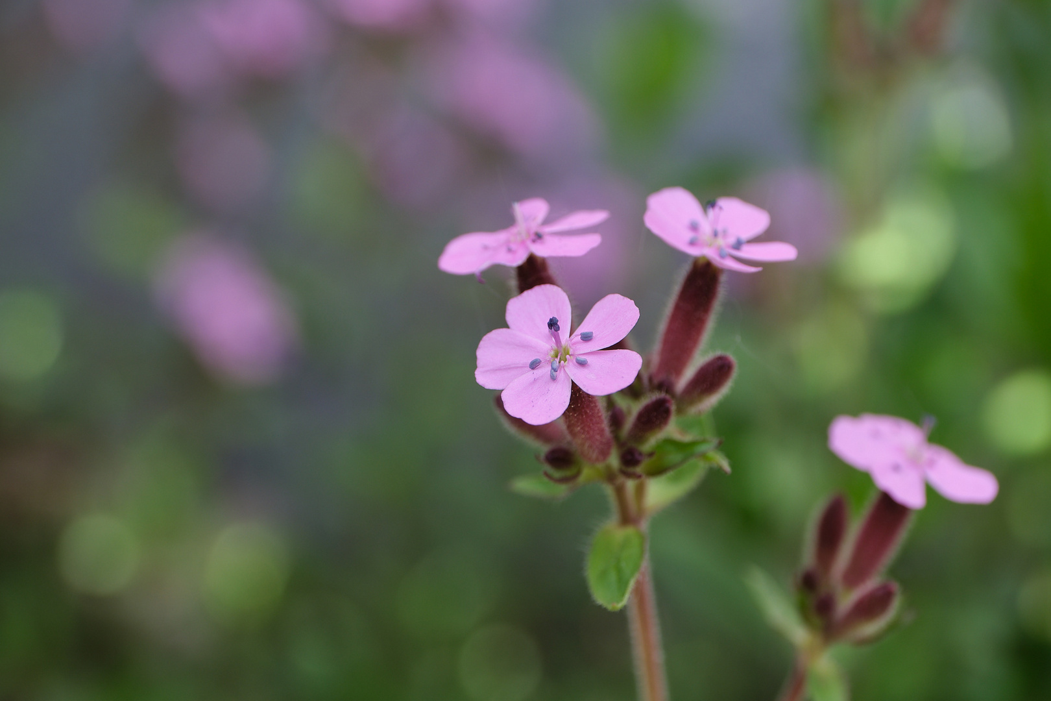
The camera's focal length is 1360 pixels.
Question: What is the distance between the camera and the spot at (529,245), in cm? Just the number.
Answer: 9.3

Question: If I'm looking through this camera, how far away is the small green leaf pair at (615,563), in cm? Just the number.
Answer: 9.4

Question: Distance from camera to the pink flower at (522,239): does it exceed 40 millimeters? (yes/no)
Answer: Yes

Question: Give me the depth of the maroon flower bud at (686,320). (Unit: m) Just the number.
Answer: 0.100

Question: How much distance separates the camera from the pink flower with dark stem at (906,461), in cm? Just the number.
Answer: 10.0

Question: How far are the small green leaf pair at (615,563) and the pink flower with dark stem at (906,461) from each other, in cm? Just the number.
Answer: 2.3

